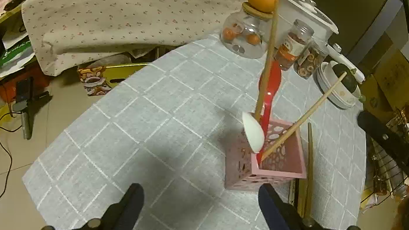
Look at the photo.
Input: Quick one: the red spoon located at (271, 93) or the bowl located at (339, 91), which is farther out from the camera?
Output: The bowl
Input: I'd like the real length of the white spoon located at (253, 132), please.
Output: 3.8 cm
